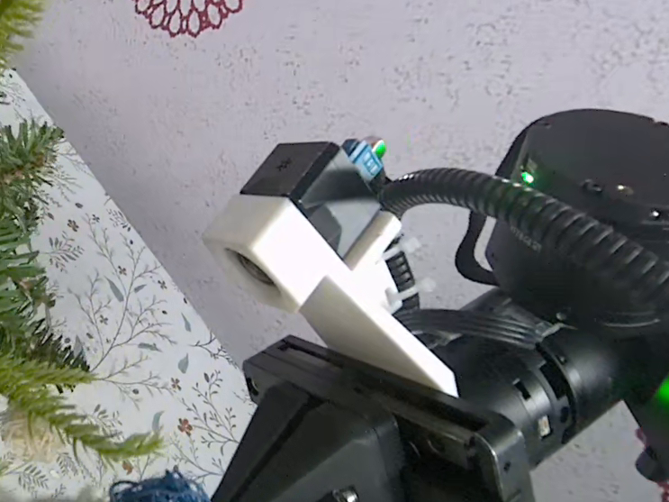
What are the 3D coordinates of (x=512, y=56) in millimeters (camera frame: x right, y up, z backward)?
(157, 180, -687)

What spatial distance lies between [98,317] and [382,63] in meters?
0.404

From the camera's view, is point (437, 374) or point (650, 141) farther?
point (650, 141)

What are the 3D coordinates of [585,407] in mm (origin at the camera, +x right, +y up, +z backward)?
(72, -46, -244)

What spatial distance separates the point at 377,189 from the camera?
19.9 cm

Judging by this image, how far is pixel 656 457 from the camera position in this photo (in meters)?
0.268

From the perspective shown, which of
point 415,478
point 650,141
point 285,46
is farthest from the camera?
point 285,46

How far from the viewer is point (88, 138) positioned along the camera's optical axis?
0.865 m

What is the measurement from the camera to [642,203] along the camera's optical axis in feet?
0.723

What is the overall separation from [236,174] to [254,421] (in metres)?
0.613

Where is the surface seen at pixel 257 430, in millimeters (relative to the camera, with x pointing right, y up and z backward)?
(-27, -57, -217)

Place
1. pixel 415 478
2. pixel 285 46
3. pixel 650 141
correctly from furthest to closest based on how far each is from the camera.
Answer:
1. pixel 285 46
2. pixel 650 141
3. pixel 415 478

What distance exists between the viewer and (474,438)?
0.651 feet

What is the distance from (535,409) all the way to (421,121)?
52.9 cm

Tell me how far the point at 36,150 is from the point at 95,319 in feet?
1.387

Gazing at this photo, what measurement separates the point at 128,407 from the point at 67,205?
0.242 meters

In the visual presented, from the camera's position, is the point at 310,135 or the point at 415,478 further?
the point at 310,135

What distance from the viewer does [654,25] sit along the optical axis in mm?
656

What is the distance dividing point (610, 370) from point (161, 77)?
0.688 metres

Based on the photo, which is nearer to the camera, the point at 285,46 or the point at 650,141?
the point at 650,141

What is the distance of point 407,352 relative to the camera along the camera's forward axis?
0.202 m

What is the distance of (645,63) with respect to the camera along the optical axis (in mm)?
664

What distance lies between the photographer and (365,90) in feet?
2.401
